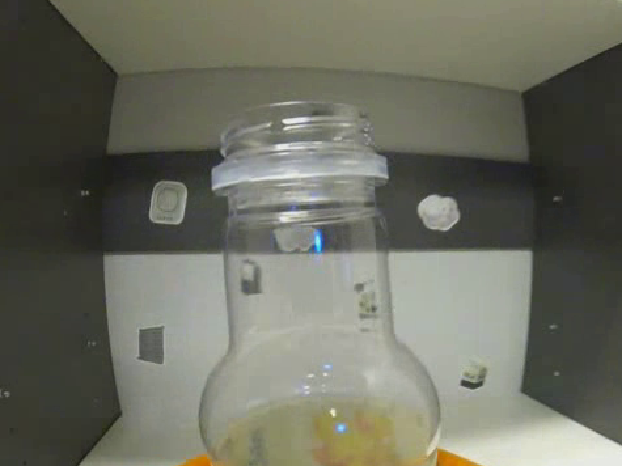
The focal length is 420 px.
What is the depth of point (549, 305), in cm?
43.7
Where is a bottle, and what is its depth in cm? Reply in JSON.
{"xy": [317, 406], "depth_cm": 8.8}
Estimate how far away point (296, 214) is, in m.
0.09
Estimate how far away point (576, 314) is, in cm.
38.9
